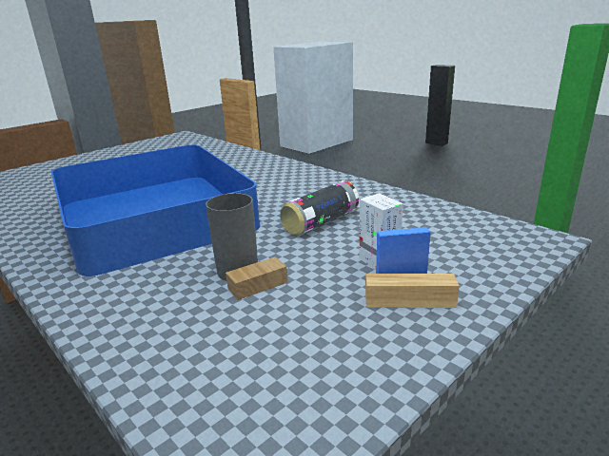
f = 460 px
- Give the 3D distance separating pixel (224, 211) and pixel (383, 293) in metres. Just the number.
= 0.208
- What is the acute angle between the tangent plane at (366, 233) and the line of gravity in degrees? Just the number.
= 0
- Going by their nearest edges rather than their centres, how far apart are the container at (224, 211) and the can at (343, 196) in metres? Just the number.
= 0.090
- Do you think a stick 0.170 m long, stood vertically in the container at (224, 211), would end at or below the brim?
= no
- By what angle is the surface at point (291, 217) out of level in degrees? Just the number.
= 90
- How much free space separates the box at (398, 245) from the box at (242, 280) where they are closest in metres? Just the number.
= 0.110
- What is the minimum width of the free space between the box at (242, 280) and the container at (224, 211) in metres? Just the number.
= 0.007
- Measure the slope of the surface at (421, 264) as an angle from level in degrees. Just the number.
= 90
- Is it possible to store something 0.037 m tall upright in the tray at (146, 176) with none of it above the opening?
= yes
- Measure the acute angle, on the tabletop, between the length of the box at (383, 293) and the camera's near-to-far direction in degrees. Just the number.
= 85
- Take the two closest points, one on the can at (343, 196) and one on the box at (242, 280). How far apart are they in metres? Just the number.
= 0.098
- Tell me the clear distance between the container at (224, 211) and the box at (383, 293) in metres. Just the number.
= 0.148
